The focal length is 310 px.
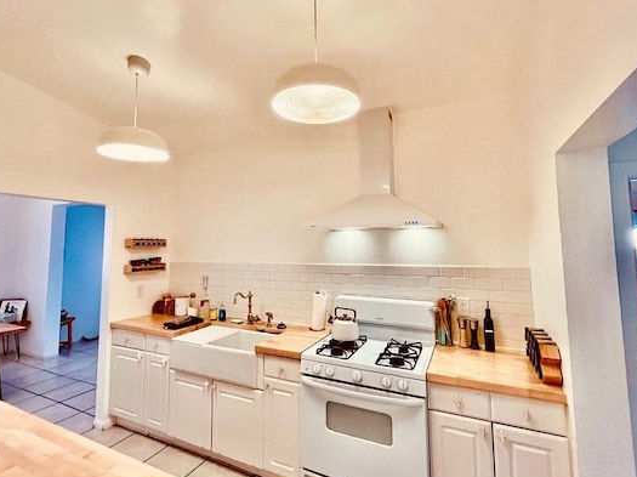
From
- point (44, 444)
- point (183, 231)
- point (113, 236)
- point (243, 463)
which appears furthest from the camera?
point (183, 231)

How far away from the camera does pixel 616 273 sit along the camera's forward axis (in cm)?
148

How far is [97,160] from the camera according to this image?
112 inches

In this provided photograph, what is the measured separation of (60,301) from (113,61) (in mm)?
4219

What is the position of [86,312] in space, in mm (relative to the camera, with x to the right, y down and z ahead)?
(-4134, 1299, 5583)

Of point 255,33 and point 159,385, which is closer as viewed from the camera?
point 255,33

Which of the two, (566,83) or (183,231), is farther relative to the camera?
(183,231)

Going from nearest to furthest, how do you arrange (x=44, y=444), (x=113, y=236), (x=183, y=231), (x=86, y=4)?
(x=44, y=444) < (x=86, y=4) < (x=113, y=236) < (x=183, y=231)

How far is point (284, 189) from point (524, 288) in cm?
212

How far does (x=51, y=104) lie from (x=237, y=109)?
150 cm

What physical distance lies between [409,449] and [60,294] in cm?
526

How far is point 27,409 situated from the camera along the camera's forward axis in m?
3.14

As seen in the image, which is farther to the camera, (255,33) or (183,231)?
(183,231)

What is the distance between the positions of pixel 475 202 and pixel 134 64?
260cm

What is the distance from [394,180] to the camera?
8.50ft

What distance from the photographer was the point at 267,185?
122 inches

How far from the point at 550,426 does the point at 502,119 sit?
6.30 ft

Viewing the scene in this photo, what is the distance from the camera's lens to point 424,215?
2104 mm

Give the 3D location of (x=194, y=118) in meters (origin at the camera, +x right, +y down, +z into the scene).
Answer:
(-1.15, -1.12, 2.81)

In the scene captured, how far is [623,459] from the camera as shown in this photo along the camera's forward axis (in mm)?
1408

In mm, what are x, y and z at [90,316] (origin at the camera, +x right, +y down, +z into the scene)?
(-4101, 1374, 5630)

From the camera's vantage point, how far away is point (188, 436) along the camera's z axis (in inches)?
99.5

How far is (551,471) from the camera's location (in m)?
1.58
